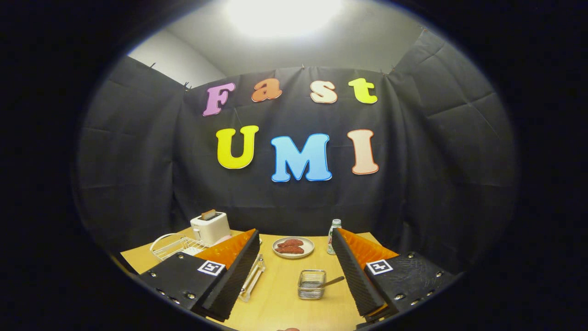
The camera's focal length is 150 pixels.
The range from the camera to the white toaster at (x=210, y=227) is fifty-seven centimetres.
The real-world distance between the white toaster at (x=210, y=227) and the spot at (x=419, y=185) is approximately one hundred twelve centimetres.
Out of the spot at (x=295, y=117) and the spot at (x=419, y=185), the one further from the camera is the spot at (x=295, y=117).
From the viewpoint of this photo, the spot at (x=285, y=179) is eighty-six centimetres away.
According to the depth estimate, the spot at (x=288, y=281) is thirty-seven centimetres from the camera.
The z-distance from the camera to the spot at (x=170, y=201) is eighty-eight centimetres.
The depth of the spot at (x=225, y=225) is seventy-one centimetres.
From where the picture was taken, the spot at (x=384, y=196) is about eighty centimetres away.
